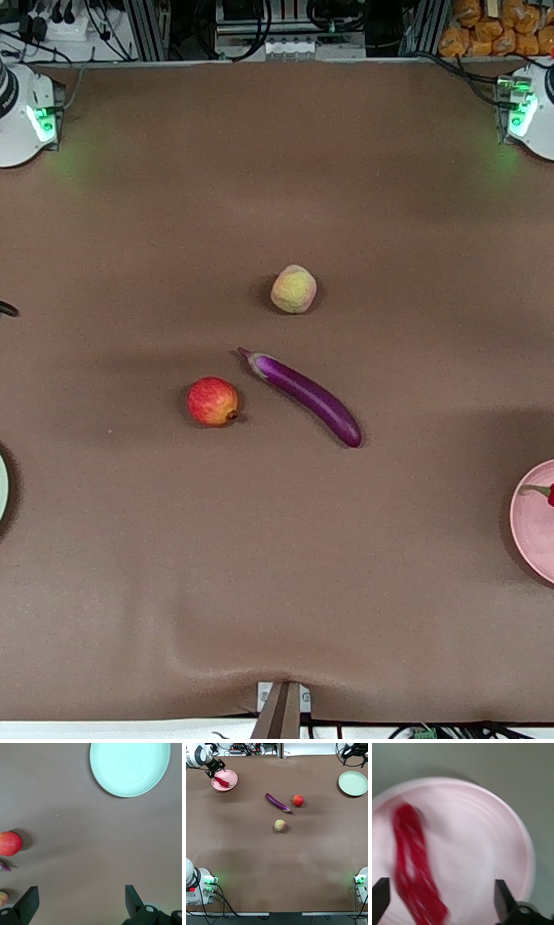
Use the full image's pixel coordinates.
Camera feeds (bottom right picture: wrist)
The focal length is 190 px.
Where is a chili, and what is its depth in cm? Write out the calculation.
Position in the image: (416, 871)
Edge pixels: (394, 878), (429, 867)
Size in pixels = √((429 - 394)² + (878 - 867)²) = 37 px
Real size ≈ 3.7 cm
Distance = focal length × real size / size in pixels = 190 × 3.7 / 37 = 19.0 cm
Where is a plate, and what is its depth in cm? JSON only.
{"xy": [481, 846], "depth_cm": 21.1}
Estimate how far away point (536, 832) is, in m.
0.228
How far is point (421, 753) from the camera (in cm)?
19.0
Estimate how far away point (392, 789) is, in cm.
19.3
